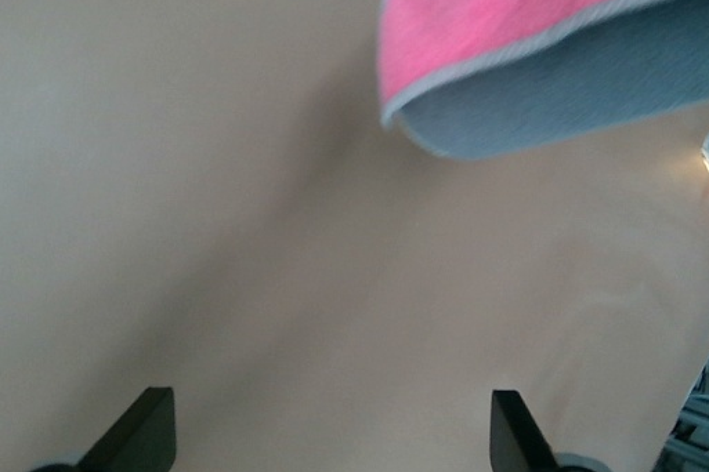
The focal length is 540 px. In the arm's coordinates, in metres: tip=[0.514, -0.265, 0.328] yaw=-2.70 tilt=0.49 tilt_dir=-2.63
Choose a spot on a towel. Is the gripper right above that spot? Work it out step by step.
Towel: at (535, 32)
Spot straight below the gripper: (174, 253)
Offset right in the picture ~ 0.126 m
Offset up in the picture ~ 0.134 m
Picture right, in the arm's axes = (cos(yaw), sin(yaw)) = (cos(-2.70), sin(-2.70)) = (-0.904, -0.427)
Picture up, in the arm's axes = (-sin(yaw), cos(yaw)) = (0.427, -0.904)
Move = offset right * picture right + offset up * picture up = 0.126 * (-0.904, -0.427) + 0.134 * (0.427, -0.904) = (-0.057, -0.175) m
New position = tip + move = (0.514, -0.265) + (-0.057, -0.175) = (0.457, -0.440) m
Length of the move = sqrt((-0.057)**2 + (-0.175)**2) = 0.184 m
Lined up (within 0.02 m)? 0.184 >= 0.02, so no
